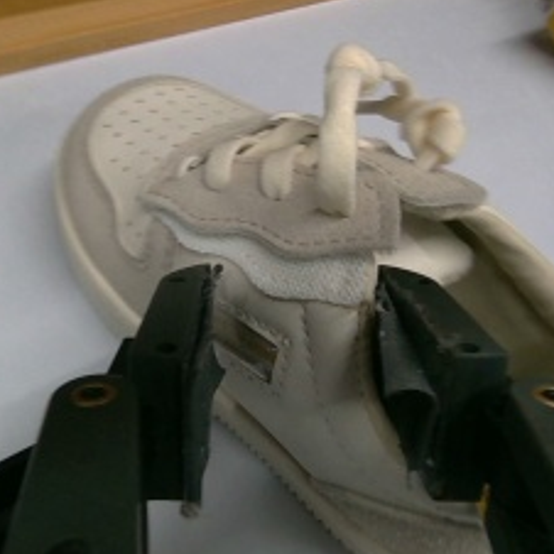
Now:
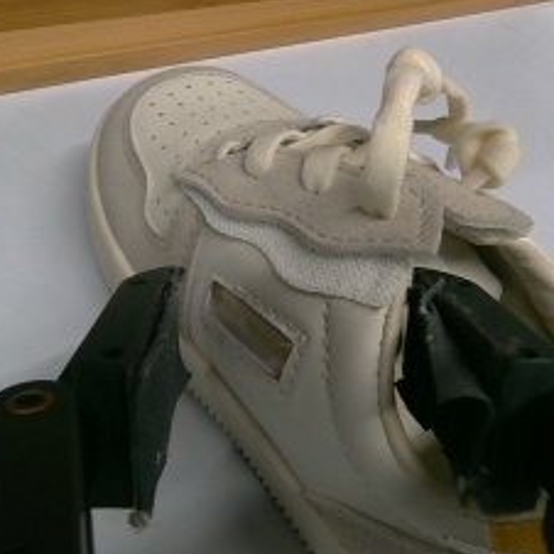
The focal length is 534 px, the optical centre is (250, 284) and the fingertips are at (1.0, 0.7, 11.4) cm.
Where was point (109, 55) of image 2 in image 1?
[103, 31]
